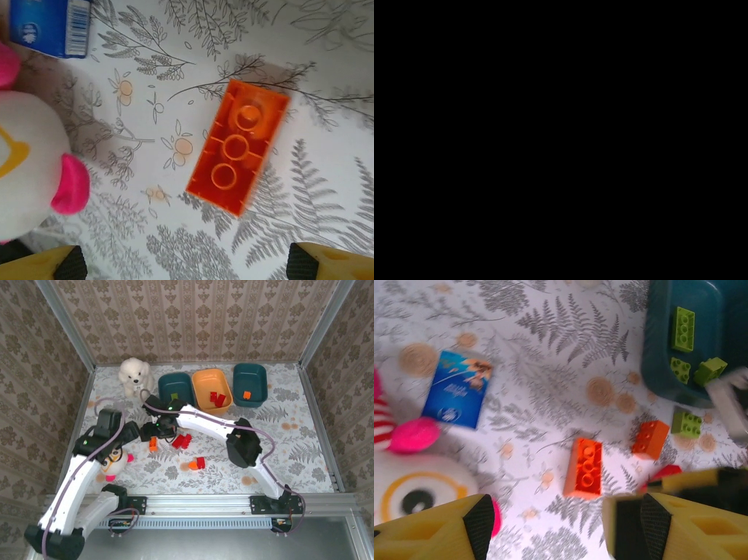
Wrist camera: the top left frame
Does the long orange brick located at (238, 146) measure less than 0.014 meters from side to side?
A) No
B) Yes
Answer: A
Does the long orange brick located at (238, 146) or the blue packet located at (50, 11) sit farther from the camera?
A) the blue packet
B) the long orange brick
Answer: A
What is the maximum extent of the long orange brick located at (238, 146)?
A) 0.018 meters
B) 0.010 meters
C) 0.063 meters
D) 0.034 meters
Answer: C
